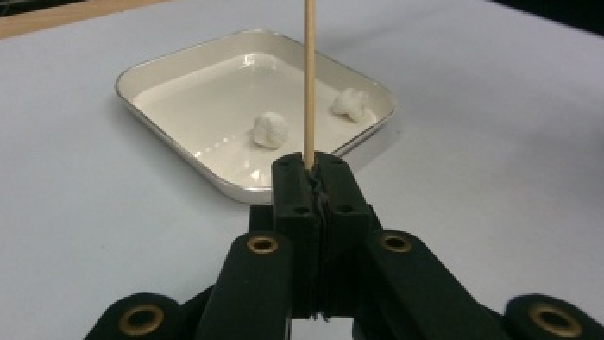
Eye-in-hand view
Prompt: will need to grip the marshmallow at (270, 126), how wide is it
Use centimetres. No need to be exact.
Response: 2

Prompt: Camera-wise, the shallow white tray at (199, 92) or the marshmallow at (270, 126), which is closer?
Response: marshmallow

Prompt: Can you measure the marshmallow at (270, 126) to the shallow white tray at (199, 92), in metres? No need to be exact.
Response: 0.08

